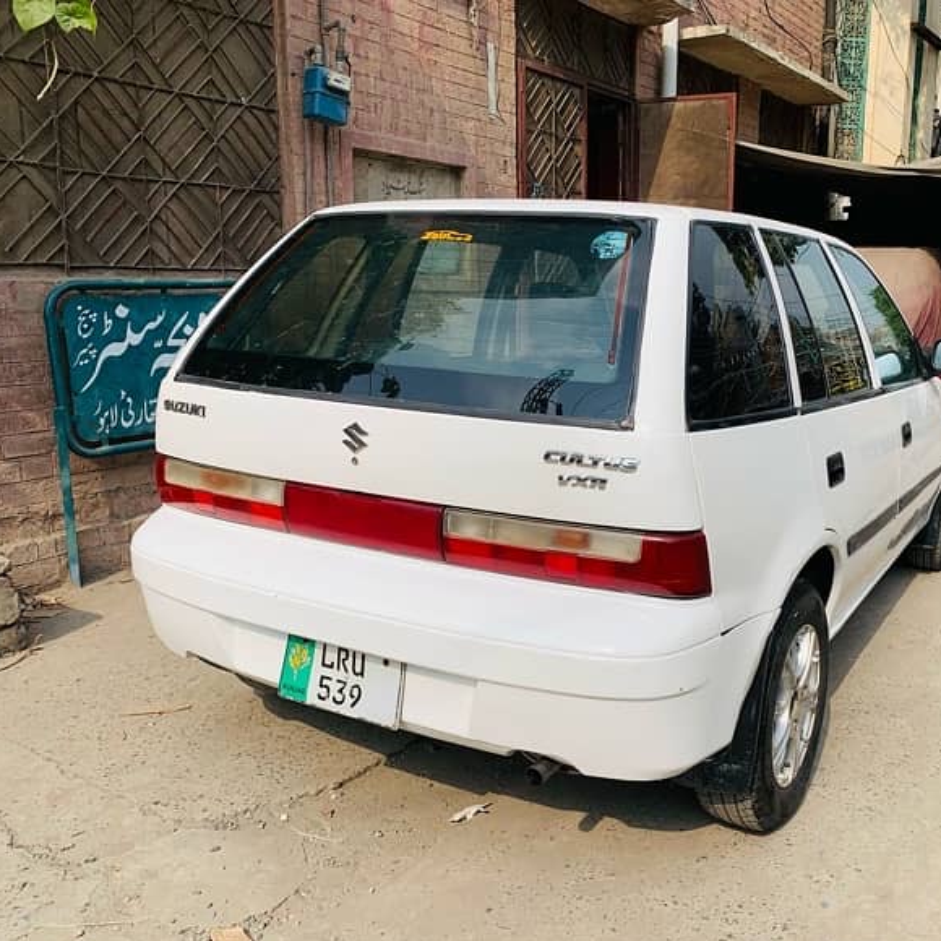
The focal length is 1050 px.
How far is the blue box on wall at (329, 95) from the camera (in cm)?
582.0
